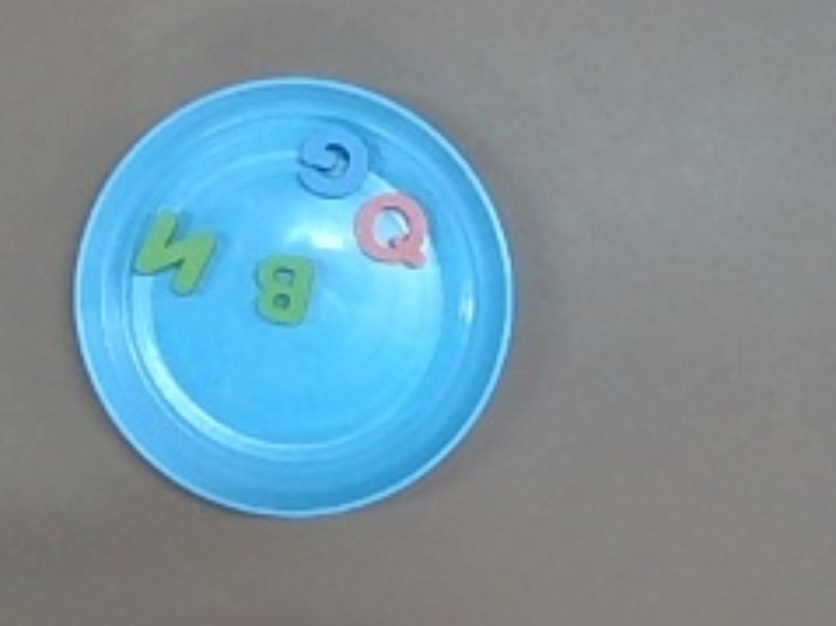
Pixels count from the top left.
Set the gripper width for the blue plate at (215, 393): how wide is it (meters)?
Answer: 0.200 m
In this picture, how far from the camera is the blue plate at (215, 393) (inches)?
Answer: 25.0 in
